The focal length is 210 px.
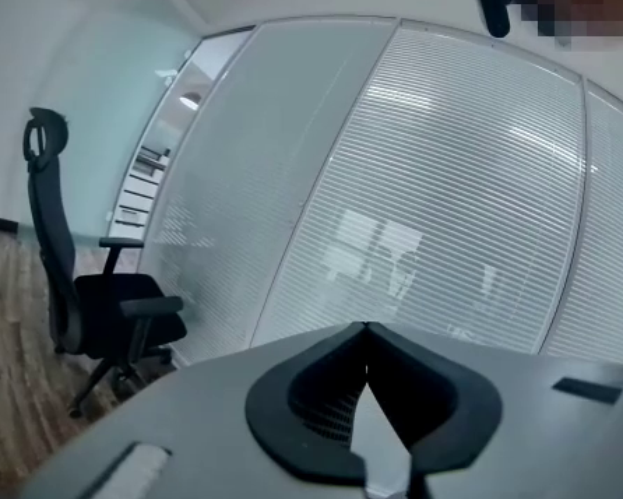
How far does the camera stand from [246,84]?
3.741ft

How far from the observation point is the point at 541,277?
1.625 feet

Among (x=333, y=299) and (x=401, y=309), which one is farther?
(x=333, y=299)

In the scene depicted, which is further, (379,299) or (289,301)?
(289,301)

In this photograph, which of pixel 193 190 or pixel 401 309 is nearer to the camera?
pixel 401 309

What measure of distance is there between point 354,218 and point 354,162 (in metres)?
0.241

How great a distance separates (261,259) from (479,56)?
4.840 ft

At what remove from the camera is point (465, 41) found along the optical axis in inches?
23.04

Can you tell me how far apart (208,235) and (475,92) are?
4.937ft

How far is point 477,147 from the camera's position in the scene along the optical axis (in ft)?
1.977

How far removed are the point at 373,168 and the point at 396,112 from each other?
0.290 meters

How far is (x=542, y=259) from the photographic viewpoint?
19.44 inches

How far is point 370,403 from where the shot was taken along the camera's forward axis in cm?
69.7

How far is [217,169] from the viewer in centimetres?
115.3

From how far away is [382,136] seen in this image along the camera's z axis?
2.518 feet

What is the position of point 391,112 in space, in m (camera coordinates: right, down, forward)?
(0.330, -0.597, 0.752)

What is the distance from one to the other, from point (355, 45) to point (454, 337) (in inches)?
59.47

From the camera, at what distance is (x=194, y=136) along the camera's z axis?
129.3cm

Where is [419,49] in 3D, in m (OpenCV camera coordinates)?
(0.503, -1.019, 0.693)

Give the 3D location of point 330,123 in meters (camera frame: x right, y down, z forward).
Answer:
(0.069, -0.579, 0.871)

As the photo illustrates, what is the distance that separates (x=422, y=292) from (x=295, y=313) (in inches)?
20.23
